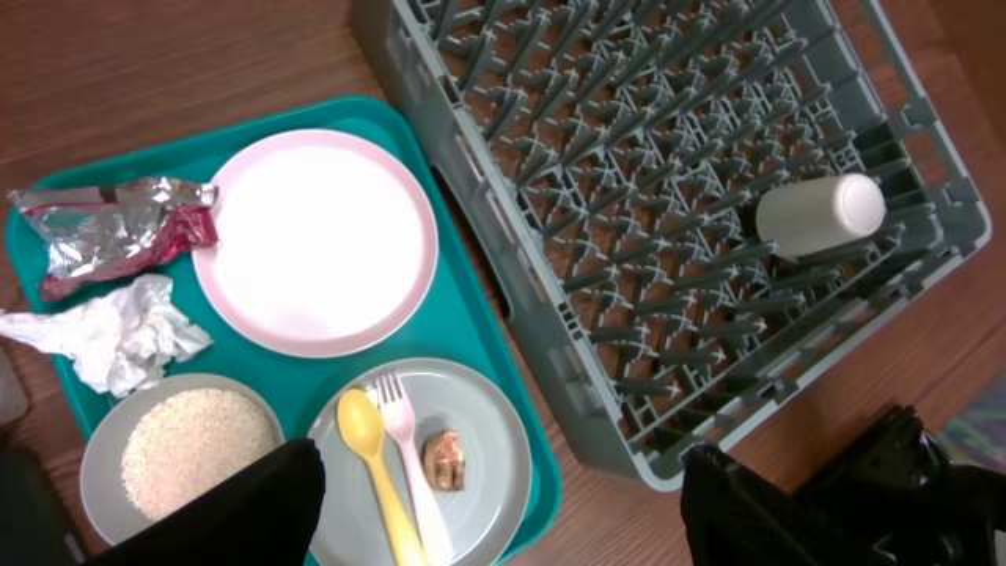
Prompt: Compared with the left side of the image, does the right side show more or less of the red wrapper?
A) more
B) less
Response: B)

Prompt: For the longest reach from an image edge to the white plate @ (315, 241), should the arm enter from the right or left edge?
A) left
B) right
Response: B)

